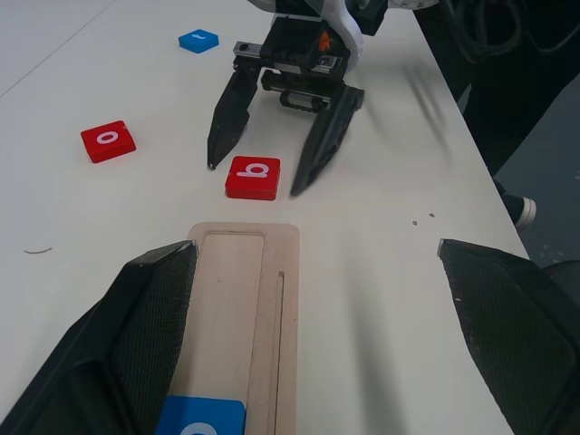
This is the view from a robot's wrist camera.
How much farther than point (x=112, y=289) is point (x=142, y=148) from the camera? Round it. 18 cm
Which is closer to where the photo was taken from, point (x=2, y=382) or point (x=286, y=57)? Point (x=2, y=382)
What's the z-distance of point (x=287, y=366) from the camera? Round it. 16 cm
